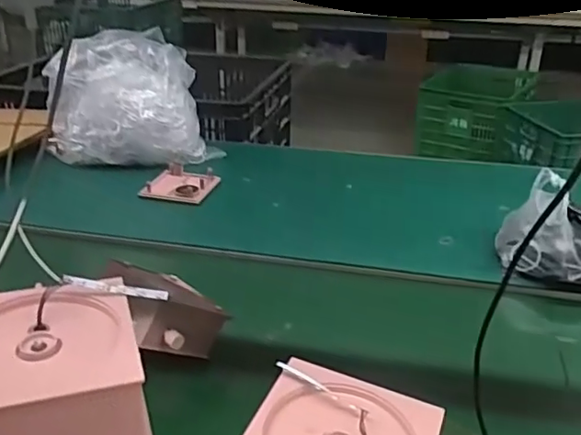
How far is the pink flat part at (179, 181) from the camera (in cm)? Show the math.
Opposite edges: (137, 194), (220, 178)
Real size ≈ 14.7 cm
Size in pixels = √((220 − 137)² + (194 − 178)²) = 85 px
Focal length ≈ 600 px
Distance = focal length × real size / size in pixels = 600 × 14.7 / 85 = 103.8 cm
